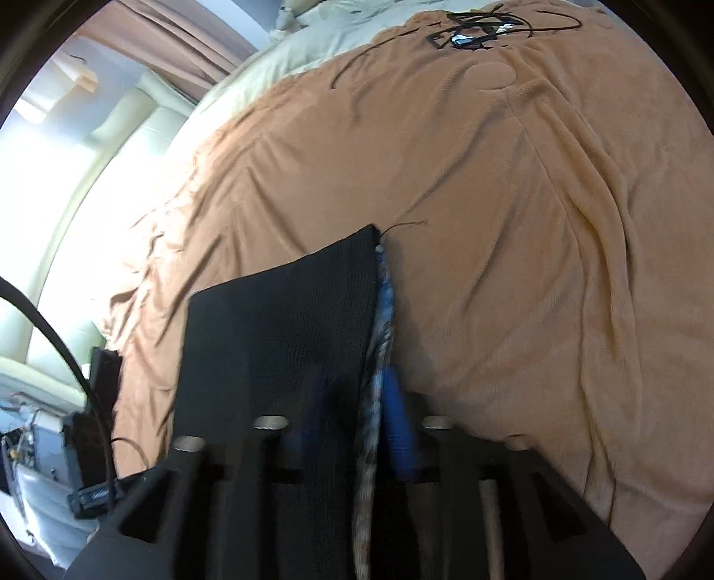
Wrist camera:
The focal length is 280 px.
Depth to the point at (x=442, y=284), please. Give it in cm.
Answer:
around 18.0 cm
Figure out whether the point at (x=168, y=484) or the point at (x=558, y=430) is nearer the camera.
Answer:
the point at (x=168, y=484)
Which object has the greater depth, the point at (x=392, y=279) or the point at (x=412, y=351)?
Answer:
the point at (x=392, y=279)
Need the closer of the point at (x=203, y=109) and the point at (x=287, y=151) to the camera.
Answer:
the point at (x=287, y=151)
